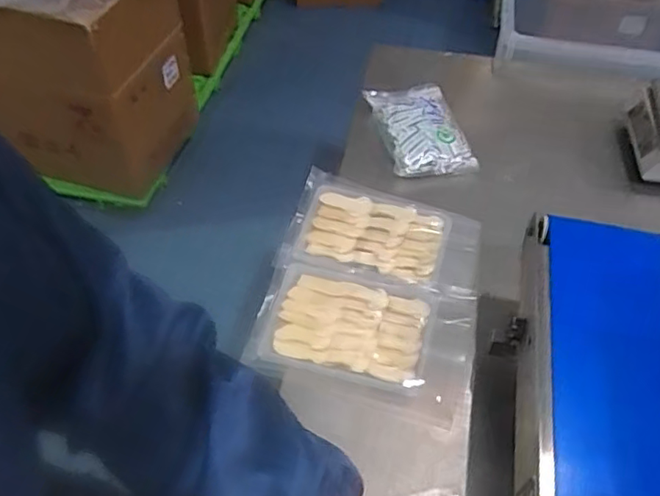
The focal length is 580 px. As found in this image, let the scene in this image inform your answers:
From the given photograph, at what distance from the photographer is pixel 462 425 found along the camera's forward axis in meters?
0.69

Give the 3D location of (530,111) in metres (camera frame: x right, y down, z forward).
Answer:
(0.456, -0.310, 1.322)

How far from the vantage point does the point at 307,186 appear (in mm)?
913

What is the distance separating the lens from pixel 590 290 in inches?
28.49

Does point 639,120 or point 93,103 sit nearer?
point 639,120

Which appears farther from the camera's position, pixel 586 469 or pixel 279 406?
pixel 586 469

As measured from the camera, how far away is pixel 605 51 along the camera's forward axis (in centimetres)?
120.1

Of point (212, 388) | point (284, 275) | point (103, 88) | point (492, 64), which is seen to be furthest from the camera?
point (103, 88)

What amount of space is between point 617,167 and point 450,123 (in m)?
0.29

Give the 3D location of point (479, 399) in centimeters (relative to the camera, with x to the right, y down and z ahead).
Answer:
(22.7, 22.9, 88.1)

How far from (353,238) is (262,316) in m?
0.18

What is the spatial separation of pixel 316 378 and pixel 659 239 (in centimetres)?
43.9

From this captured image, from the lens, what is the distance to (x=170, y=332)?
1.314 feet

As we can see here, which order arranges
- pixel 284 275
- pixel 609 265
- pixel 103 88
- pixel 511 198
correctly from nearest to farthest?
pixel 609 265
pixel 284 275
pixel 511 198
pixel 103 88

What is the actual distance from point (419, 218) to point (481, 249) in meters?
0.10

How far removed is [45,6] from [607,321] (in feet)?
5.45

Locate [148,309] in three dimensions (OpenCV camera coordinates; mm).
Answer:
(-123, 42, 394)

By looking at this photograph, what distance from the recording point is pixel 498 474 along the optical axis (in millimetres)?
858

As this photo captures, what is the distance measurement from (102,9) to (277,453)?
161.8cm

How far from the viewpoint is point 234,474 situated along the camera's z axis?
35.9 cm

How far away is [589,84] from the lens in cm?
126.1

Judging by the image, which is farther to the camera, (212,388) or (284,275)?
(284,275)

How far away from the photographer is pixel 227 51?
8.411ft
